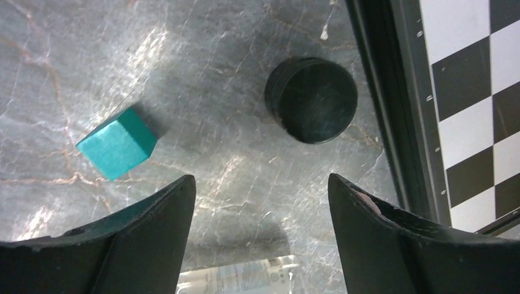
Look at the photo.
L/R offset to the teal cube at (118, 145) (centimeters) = left 7.1
